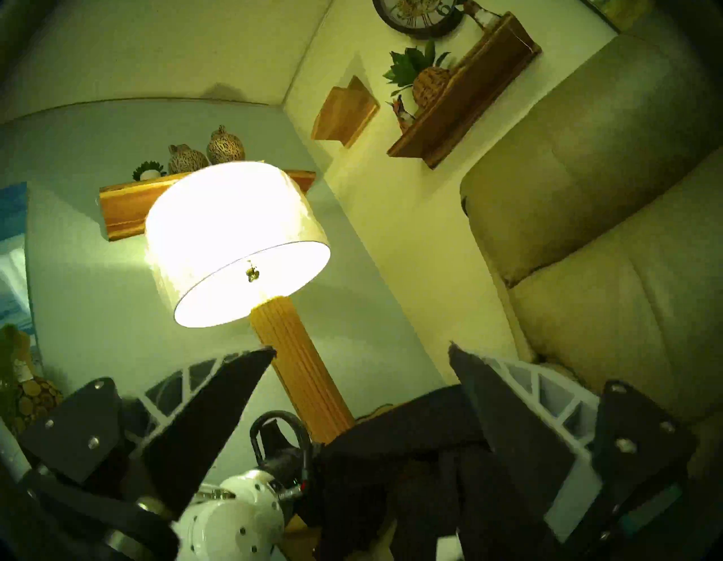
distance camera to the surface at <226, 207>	579 mm
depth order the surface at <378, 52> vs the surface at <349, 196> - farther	the surface at <349, 196>
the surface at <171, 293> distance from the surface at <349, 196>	1212 mm
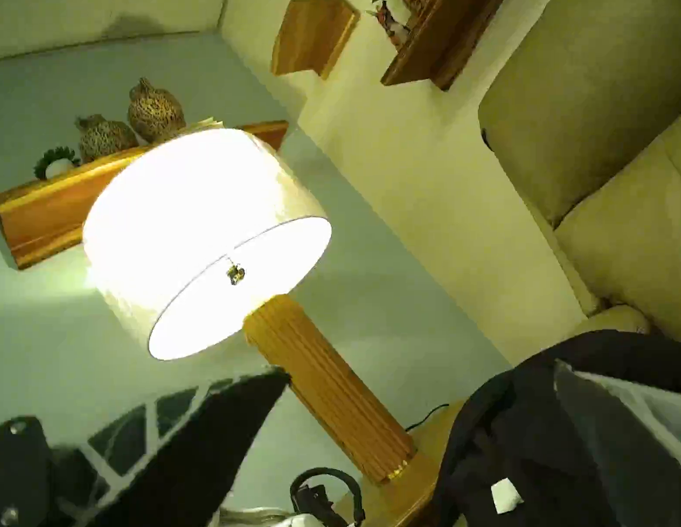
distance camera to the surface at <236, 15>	1881 mm
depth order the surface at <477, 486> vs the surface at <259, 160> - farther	the surface at <259, 160>
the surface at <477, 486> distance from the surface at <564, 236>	512 mm
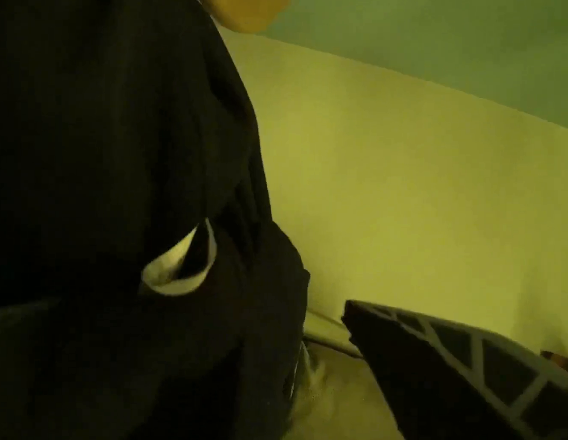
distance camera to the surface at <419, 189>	1107 mm
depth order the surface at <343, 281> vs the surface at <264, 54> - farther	the surface at <264, 54>
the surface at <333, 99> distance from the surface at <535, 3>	536 mm
